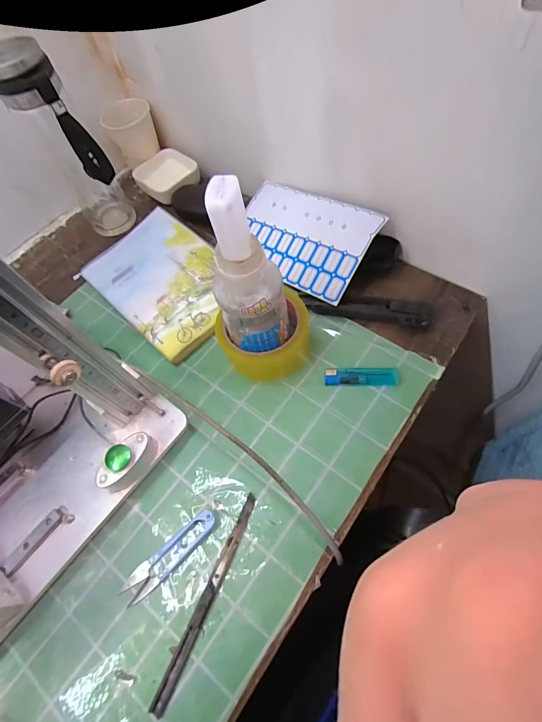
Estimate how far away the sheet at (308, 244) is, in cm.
45.1
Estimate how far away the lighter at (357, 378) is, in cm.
38.1
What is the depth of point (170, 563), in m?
0.32
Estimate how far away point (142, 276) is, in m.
0.45
